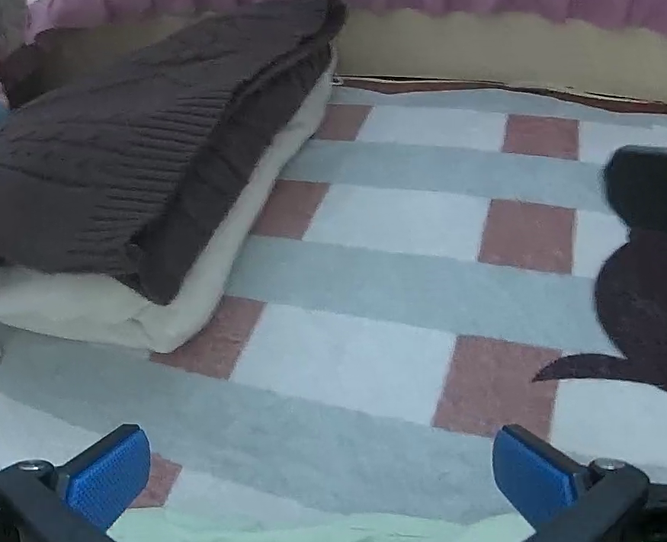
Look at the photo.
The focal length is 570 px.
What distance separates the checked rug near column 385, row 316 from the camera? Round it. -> 38 cm.
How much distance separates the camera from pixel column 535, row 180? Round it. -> 45 cm.
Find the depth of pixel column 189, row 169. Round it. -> 34 cm.
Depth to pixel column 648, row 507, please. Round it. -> 8 cm.
